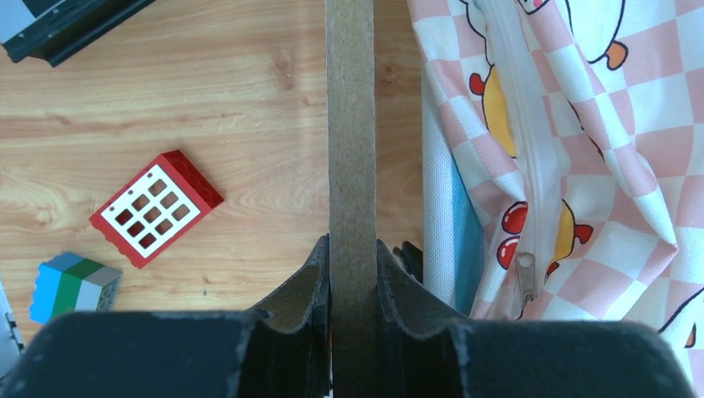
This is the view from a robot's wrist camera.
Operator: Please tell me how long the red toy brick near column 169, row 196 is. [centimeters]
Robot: 10.0cm
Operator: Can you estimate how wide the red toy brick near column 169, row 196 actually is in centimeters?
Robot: 6.4cm
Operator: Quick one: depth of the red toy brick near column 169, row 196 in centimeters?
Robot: 31.2cm
